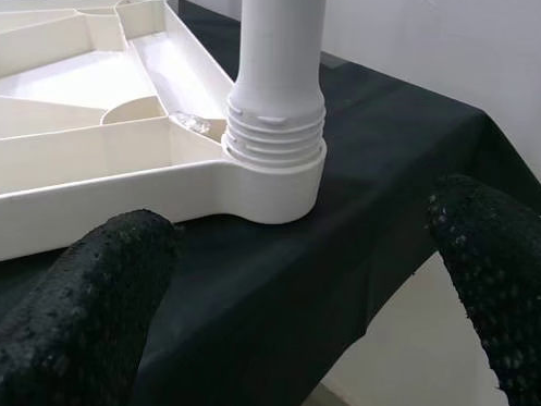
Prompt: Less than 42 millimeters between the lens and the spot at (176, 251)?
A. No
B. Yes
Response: A

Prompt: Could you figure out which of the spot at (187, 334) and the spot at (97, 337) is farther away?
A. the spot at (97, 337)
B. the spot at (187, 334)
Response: B

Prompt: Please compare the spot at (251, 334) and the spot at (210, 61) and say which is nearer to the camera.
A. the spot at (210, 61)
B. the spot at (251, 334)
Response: B

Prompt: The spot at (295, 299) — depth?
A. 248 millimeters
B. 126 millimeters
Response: A

